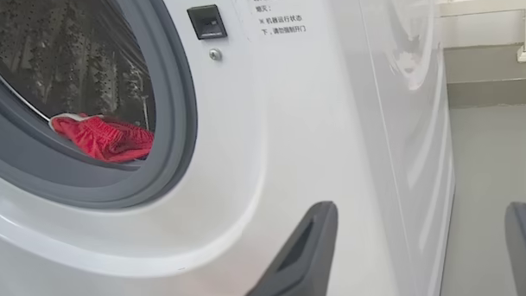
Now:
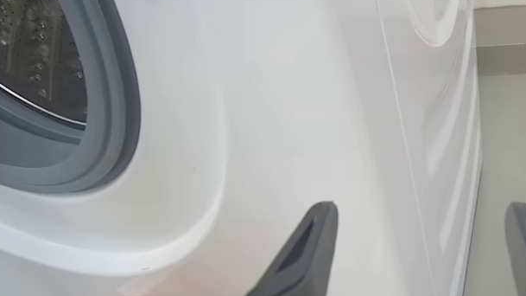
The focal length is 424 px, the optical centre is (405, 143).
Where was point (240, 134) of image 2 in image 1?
[277, 158]
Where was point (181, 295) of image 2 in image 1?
[209, 292]
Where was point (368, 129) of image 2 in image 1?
[368, 154]
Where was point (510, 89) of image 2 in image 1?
[480, 120]
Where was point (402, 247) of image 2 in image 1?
[391, 241]
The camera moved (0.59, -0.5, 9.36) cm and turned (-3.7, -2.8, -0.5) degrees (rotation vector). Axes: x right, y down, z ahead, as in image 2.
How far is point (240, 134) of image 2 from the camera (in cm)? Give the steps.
In image 1: (277, 158)
Lens distortion: small
Without the rotation = (277, 158) rotated by (3.7, 2.8, 0.5) degrees = (299, 130)
Disparity in x = 299 - 240 = 59 px
Pixels from centre = 299 - 405 = -106 px
Depth = (focal length * move right - pixels from centre * move ahead) / disparity = (424 * 0.59 - (-106) * 9.36) / 59 = (250.16 - (-992.16)) / 59 = 1242.32 / 59 = 21.1 cm
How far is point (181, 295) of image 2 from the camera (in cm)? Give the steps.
In image 1: (209, 292)
Lens distortion: small
Without the rotation = (209, 292) rotated by (3.7, 2.8, 0.5) degrees = (236, 258)
Disparity in x = 236 - 181 = 55 px
Pixels from centre = 236 - 405 = -169 px
Depth = (focal length * move right - pixels from centre * move ahead) / disparity = (424 * 0.59 - (-169) * 9.36) / 55 = (250.16 - (-1581.84)) / 55 = 1832 / 55 = 33.3 cm
